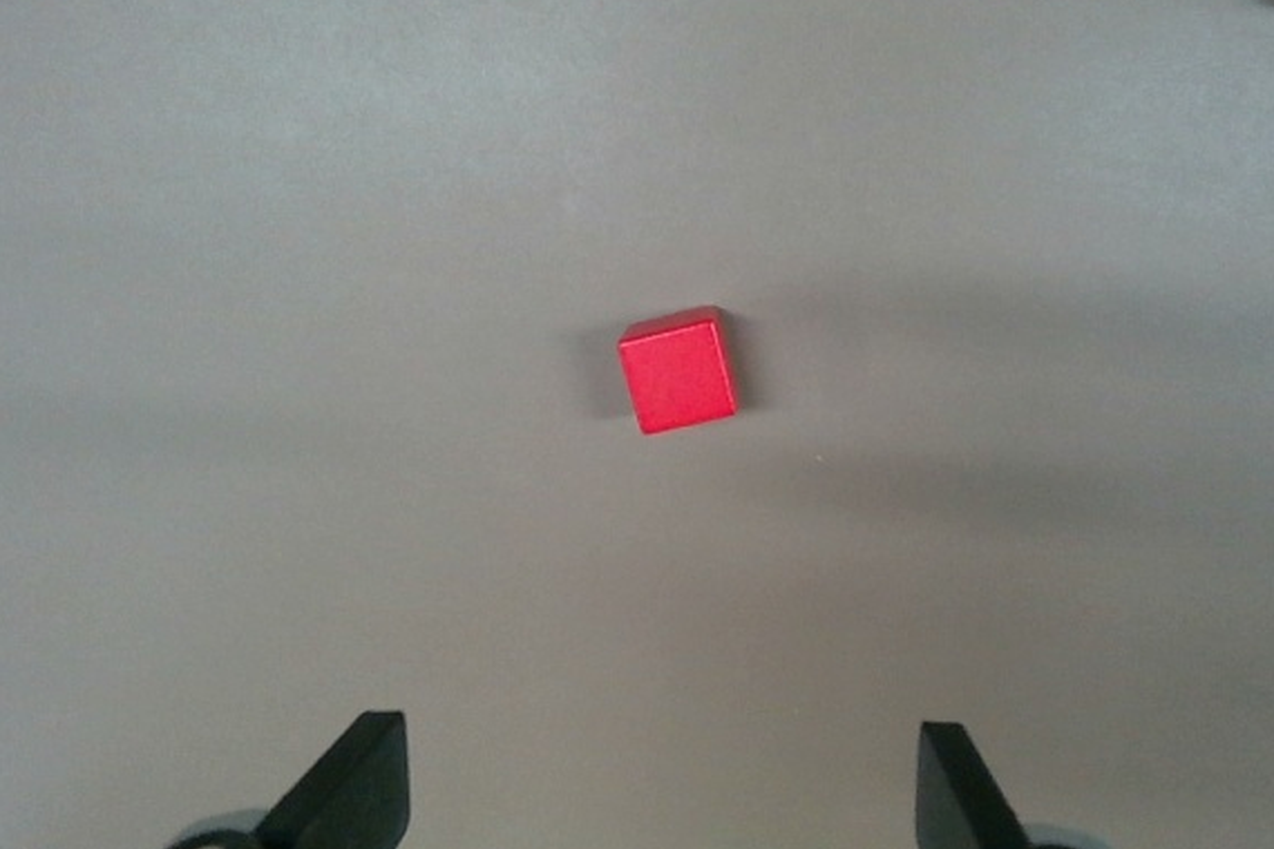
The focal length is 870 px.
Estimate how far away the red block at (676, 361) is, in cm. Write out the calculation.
Actual size ≈ 5.3 cm
Edge pixels: (666, 318), (692, 422)
Apparent size = sqrt((692 - 666)^2 + (422 - 318)^2) = 107 px
Distance from the camera = focal length * actual size / apparent size = 870 * 5.3 / 107 = 43.1 cm
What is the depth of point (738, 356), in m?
0.473
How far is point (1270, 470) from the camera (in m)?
0.488
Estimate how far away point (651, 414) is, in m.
0.431
